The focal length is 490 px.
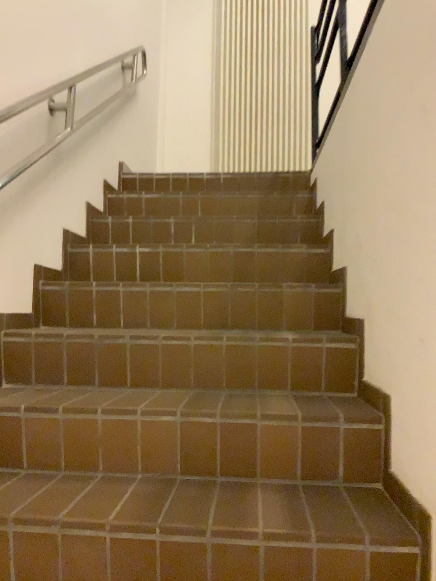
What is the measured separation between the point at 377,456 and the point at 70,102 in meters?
1.83

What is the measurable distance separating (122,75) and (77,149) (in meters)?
0.94

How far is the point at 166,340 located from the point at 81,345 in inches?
10.9

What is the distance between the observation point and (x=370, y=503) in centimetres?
112

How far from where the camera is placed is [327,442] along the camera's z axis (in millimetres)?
1238

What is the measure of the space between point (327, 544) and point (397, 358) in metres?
0.45

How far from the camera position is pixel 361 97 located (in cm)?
168

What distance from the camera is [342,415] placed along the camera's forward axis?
125 centimetres

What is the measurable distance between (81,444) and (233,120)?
3.42 meters

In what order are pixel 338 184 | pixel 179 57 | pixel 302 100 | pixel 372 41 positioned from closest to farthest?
pixel 372 41, pixel 338 184, pixel 302 100, pixel 179 57

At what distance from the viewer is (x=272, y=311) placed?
1833 mm

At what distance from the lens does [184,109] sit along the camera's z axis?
13.9 ft

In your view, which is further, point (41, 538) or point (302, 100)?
point (302, 100)

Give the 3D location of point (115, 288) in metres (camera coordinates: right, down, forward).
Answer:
(-0.39, 0.02, 1.88)

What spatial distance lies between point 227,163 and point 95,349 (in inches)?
111

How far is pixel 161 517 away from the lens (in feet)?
3.40

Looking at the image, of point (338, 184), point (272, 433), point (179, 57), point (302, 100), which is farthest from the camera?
point (179, 57)

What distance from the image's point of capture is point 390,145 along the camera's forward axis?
127cm

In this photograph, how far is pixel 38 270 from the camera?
5.99 feet

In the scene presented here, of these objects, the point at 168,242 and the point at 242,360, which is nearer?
the point at 242,360

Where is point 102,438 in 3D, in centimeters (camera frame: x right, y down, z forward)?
(-30, 41, 129)

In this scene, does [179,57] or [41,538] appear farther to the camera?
[179,57]

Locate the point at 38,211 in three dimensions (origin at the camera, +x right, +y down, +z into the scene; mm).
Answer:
(-672, -275, 1830)
